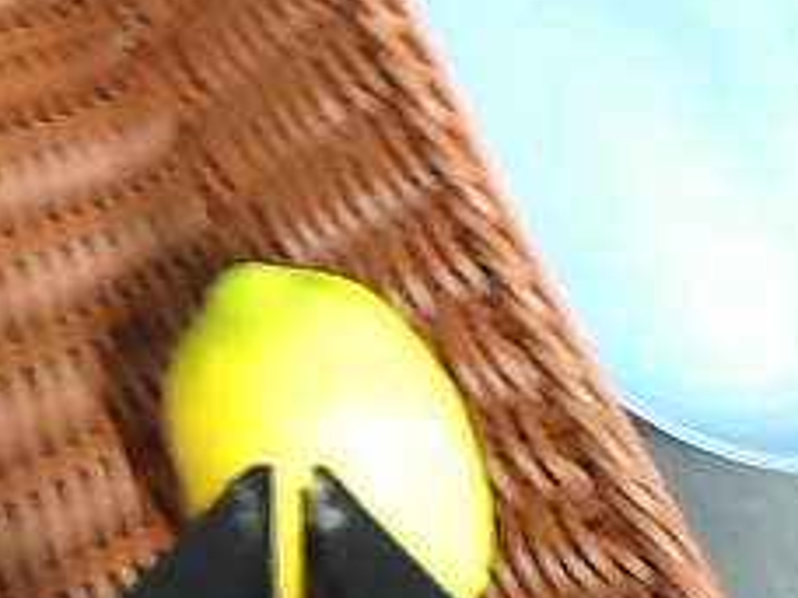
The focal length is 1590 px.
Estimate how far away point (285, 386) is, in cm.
27.9
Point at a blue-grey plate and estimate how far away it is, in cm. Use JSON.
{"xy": [719, 75], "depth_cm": 45.9}
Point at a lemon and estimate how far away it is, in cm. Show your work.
Location: (299, 372)
Endpoints: (181, 472), (465, 409)
Span in pixels = √((465 - 181)² + (472 - 409)²) = 291 px
Physical span ≈ 5.3 cm
Depth = focal length × physical span / span in pixels = 1590 × 5.3 / 291 = 29.0 cm
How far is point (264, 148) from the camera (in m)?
0.345
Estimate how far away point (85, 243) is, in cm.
33.7
